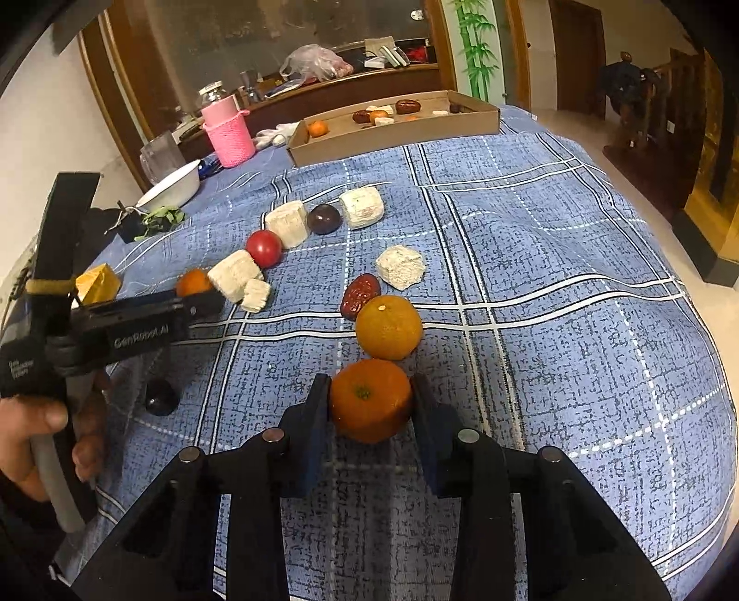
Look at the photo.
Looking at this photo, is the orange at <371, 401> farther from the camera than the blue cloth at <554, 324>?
no
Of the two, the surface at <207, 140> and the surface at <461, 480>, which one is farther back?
surface at <207, 140>
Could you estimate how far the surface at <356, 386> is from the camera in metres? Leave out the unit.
0.104
